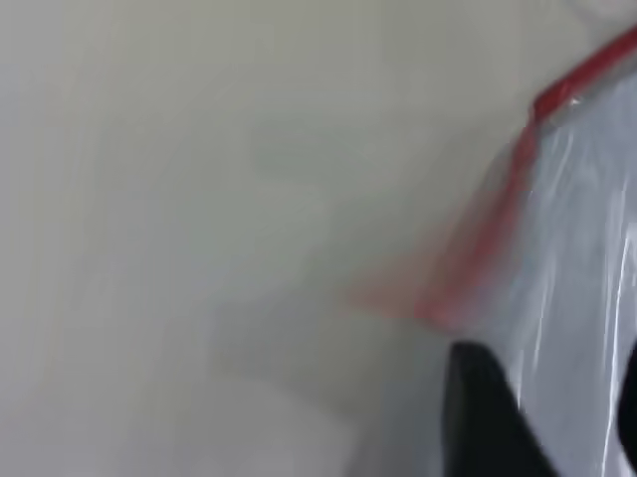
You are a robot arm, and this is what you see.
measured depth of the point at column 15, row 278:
0.239 m
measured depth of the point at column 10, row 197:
0.249 m
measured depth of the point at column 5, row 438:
0.219 m
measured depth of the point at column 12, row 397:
0.223 m
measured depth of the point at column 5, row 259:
0.241 m
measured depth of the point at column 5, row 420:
0.221 m
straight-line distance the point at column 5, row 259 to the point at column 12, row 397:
0.054 m
